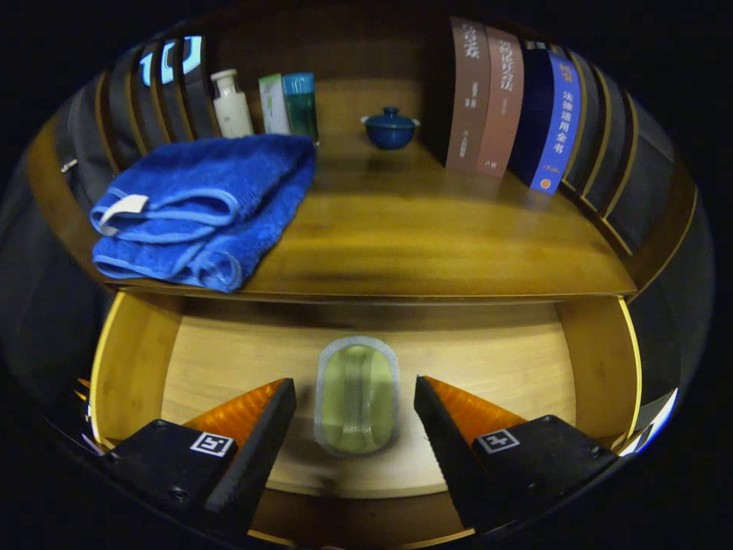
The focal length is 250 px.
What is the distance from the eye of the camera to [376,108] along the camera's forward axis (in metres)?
0.32

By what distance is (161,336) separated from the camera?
207mm

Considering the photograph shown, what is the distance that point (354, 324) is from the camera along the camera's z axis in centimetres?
25.2

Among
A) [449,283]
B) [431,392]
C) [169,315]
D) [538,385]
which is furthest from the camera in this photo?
[169,315]

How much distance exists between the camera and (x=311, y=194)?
0.21 metres

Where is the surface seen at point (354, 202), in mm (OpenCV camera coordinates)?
(-10, -71, 205)

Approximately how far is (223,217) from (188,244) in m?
0.03

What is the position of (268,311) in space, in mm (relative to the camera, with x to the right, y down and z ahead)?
(-110, 46, 262)

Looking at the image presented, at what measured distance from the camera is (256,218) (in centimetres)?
15.4

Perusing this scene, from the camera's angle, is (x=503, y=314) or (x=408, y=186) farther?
(x=503, y=314)

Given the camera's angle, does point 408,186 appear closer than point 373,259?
No

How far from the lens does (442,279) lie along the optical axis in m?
0.15

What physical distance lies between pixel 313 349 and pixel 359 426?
0.324 feet

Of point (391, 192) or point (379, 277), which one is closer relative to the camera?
point (379, 277)

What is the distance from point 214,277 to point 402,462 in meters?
0.23

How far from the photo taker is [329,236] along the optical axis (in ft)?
0.58

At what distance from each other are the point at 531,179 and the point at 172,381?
509 mm

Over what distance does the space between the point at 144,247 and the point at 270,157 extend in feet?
0.39

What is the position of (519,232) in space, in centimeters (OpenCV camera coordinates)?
(13.1, -4.3, 18.2)

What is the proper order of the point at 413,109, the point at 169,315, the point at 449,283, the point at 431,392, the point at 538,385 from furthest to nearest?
the point at 413,109, the point at 169,315, the point at 538,385, the point at 449,283, the point at 431,392

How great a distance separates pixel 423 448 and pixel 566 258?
9.05 inches

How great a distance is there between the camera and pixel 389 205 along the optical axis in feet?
0.66

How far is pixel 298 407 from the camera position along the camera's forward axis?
0.646 feet
